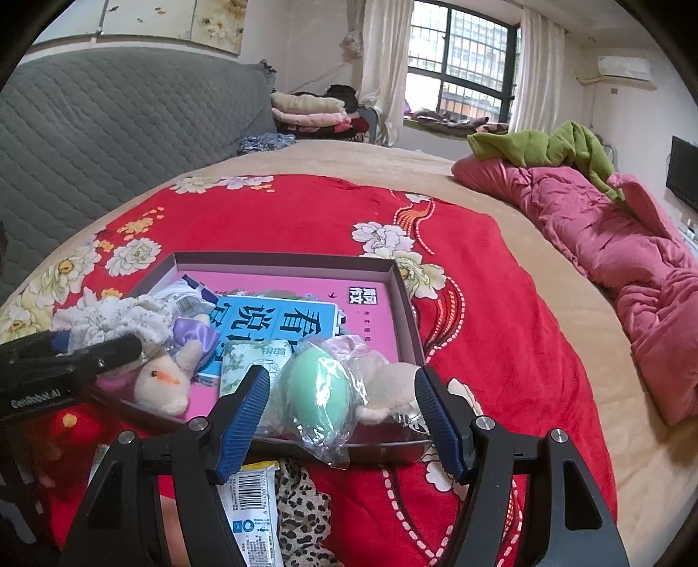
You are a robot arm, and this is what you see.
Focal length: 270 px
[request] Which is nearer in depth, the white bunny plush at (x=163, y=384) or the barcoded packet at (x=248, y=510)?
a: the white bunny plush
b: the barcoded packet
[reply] b
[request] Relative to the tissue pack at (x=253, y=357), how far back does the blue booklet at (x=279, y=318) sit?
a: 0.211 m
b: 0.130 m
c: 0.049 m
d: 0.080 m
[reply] d
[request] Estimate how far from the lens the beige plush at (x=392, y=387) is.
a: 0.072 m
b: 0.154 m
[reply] b
